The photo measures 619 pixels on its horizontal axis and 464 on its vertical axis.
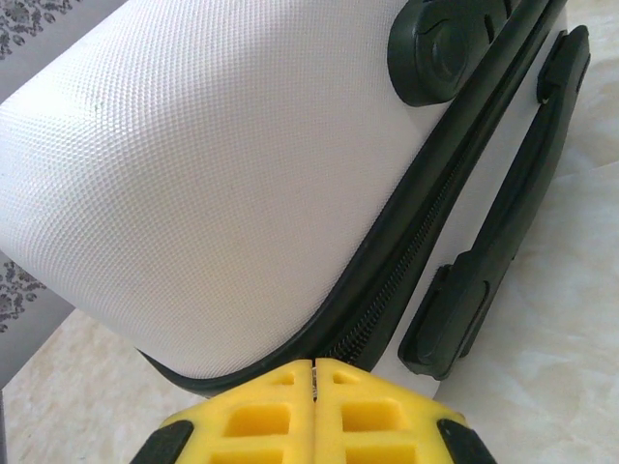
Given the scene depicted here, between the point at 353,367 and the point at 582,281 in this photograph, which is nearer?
the point at 353,367

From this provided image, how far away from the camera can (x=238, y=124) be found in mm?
93

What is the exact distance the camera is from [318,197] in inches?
4.39

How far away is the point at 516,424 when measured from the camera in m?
0.17

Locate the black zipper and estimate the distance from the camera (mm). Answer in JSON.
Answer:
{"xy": [387, 309], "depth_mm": 127}

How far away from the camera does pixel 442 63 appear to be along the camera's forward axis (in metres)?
0.12

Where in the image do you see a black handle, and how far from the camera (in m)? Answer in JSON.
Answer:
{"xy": [493, 243], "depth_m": 0.160}

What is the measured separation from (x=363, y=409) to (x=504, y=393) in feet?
0.49

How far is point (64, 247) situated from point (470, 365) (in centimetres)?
19.6

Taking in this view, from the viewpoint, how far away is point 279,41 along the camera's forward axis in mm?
98

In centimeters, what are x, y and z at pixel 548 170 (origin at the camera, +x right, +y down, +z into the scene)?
(11.4, -3.1, 18.0)

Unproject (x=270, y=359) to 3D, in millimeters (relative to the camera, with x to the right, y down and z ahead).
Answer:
(-11, 36, 111)

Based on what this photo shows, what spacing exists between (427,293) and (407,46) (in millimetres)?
92

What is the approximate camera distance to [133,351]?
16.01 inches

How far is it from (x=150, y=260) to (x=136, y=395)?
12.60 inches

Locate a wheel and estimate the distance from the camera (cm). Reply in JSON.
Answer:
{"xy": [445, 48], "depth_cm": 12.3}

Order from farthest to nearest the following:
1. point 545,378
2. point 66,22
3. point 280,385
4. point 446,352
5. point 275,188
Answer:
point 66,22 → point 545,378 → point 446,352 → point 275,188 → point 280,385

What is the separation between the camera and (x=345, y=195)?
0.385 ft

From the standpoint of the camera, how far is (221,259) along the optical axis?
99mm

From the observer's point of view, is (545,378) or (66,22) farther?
(66,22)
